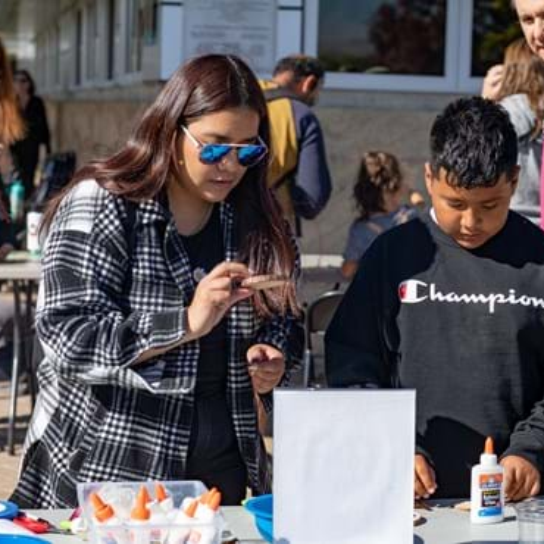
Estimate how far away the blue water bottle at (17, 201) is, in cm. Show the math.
Edge pixels: (16, 177), (16, 221)
Physical size ≈ 24.3 cm
Size in the image = 221 − 177 = 44 px
Focal length ≈ 2550 px
Distance from the camera = focal length × physical size / size in the image = 2550 × 24.3 / 44 = 1408.3 cm
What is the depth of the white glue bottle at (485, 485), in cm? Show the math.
Edge pixels: (487, 437), (487, 524)
Physical size ≈ 15.5 cm
Size in the image = 524 − 437 = 87 px
Distance from the camera = focal length × physical size / size in the image = 2550 × 15.5 / 87 = 454.3 cm
